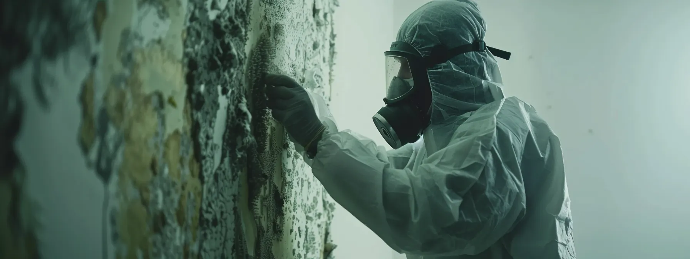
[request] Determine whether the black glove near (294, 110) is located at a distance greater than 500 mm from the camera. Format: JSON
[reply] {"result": true}
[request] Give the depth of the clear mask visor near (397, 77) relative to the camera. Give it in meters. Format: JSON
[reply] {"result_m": 1.323}
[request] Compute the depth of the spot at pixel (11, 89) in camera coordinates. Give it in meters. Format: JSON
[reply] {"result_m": 0.523}
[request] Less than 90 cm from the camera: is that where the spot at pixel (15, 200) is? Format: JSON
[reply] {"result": true}
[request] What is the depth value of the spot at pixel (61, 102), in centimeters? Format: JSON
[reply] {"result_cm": 56.9}
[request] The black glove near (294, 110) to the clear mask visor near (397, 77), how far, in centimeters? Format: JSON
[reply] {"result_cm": 39.7}
